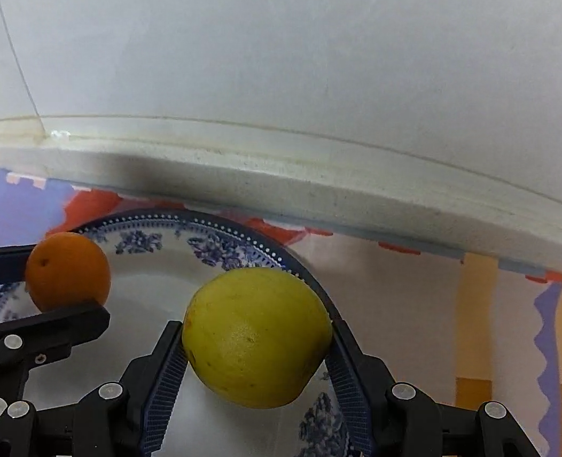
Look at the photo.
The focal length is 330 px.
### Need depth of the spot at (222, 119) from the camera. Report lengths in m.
About 0.169 metres.

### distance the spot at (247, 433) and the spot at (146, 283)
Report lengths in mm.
About 96 millimetres.

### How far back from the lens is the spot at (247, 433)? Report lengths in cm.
About 12.1 centimetres.

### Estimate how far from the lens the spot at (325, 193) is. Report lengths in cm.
About 17.2 centimetres.

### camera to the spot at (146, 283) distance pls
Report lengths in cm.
About 16.7 centimetres.

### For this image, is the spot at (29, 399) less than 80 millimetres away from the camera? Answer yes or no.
No.

